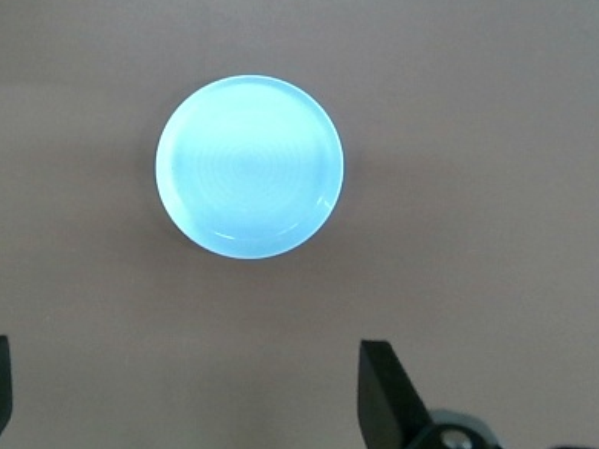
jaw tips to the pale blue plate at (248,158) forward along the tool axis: 43.4 cm.
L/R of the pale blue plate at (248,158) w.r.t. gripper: Right.
